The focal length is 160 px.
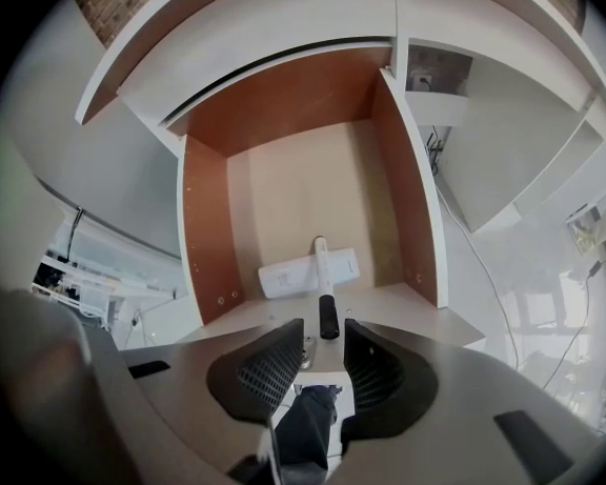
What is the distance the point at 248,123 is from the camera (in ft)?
0.64

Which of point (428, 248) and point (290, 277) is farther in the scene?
point (290, 277)

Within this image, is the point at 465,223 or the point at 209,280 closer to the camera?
the point at 209,280

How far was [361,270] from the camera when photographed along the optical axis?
0.22m

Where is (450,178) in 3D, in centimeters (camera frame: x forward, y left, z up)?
(57.1, -73.5, 33.3)

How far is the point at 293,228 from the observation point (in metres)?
0.24

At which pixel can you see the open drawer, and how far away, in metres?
[405, 197], 0.161 metres

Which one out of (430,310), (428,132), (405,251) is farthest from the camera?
(428,132)

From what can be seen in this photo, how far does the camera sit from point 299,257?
23.9 cm

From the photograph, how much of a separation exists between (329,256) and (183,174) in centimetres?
22.7

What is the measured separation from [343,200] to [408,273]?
0.14m

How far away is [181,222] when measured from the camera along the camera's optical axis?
0.581 feet

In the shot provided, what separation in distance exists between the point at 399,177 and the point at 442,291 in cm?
13.9

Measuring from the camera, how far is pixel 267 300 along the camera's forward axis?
0.24 m

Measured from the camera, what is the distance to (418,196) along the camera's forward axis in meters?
0.13

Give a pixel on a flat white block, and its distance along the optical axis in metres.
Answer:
(289,279), 0.226 metres

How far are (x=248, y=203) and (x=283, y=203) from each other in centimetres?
6.1

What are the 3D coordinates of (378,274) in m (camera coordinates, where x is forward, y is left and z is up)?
(0.213, -0.109, -0.046)

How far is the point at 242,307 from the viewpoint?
0.754 feet
